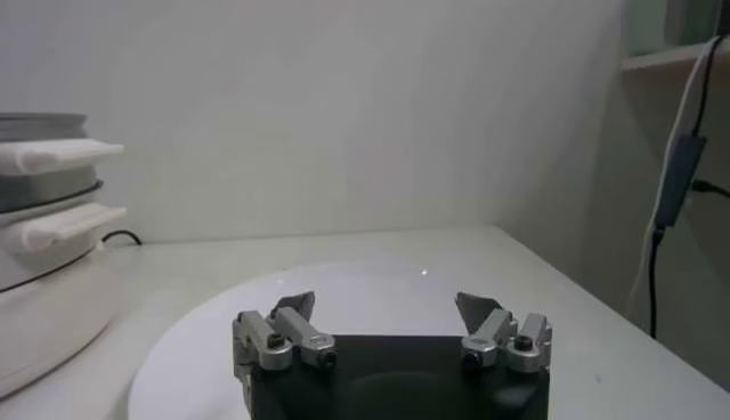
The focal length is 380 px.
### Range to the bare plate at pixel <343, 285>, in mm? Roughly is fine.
449 mm

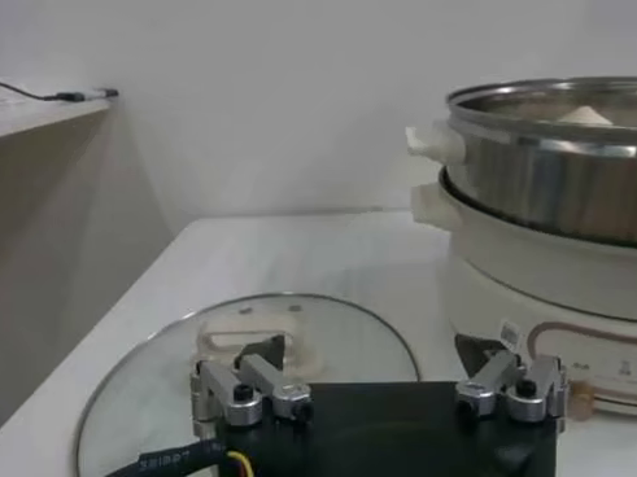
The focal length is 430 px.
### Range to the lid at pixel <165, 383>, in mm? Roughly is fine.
397 mm

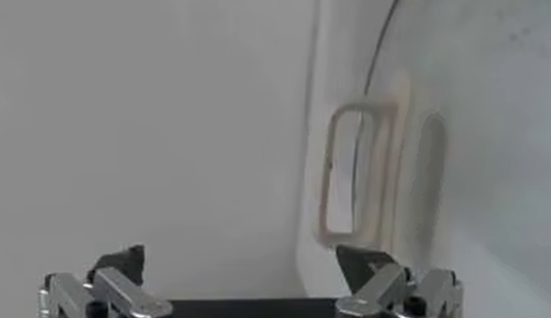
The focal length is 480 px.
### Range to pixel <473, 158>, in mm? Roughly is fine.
259 mm

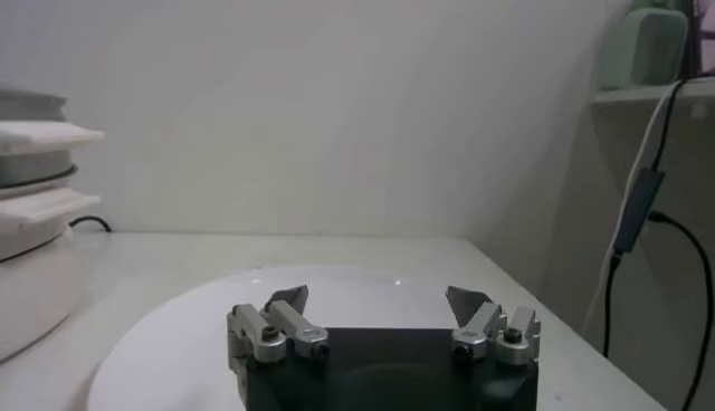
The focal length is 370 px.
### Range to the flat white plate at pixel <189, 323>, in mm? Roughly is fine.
343 mm

